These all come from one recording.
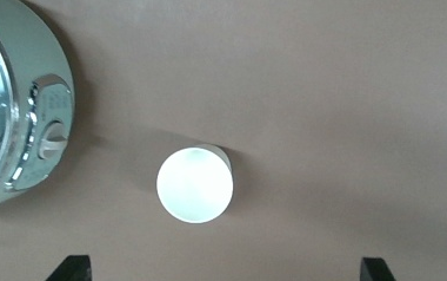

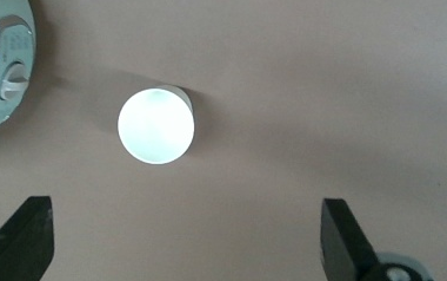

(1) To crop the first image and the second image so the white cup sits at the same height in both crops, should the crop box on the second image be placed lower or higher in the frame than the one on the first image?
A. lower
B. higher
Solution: B.
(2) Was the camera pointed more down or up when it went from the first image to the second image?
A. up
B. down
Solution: B.
